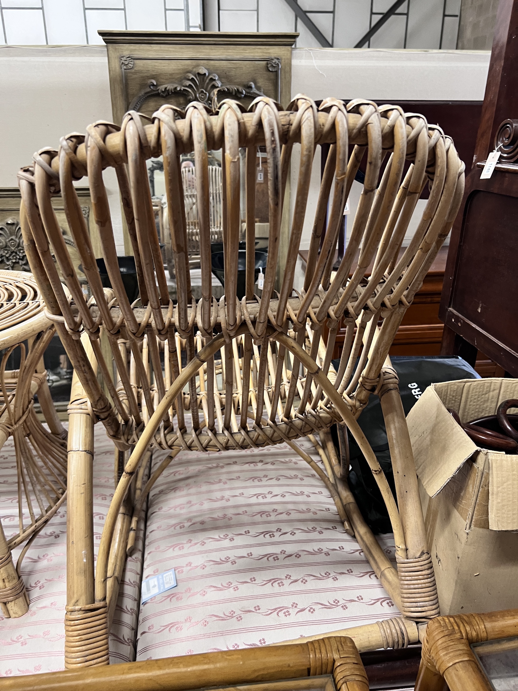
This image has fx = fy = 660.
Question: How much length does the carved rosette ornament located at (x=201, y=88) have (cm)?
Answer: Around 43 centimeters

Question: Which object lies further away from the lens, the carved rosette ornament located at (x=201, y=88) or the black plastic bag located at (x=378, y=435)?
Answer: The carved rosette ornament

